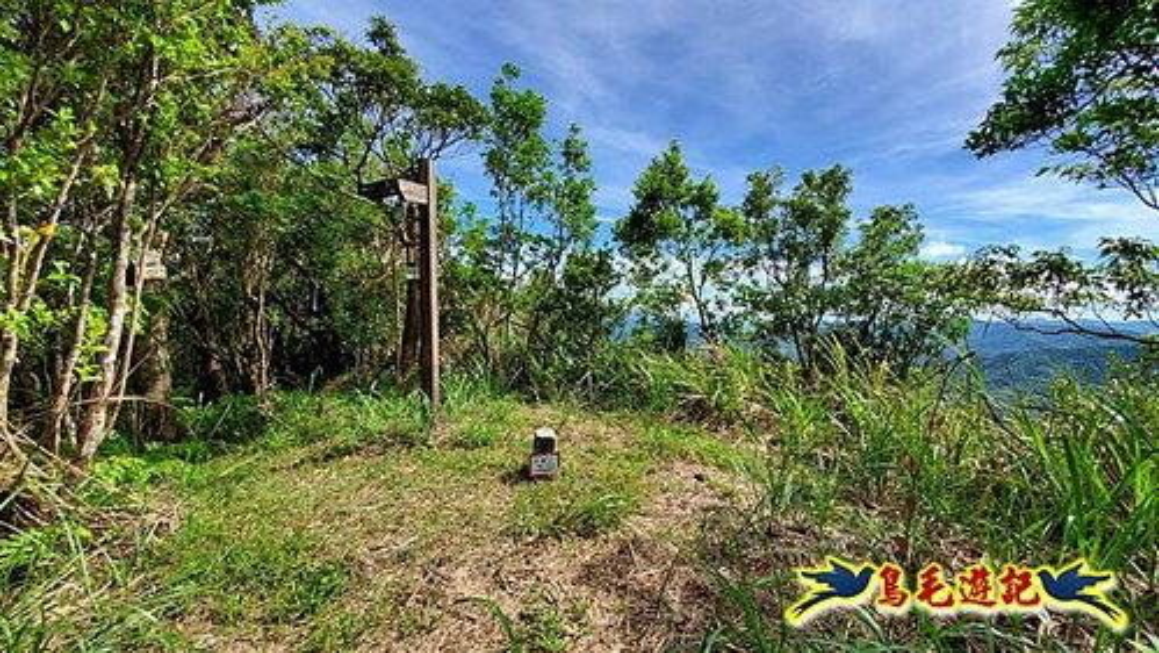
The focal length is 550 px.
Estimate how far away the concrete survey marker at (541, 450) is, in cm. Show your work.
Opposite edges: (543, 426), (543, 478)
Actual span across the view: about 28.7 cm
Span in the image = 478 - 426 = 52 px
Distance from the camera = focal length * actual span / span in the image = 550 * 28.7 / 52 = 303.6 cm
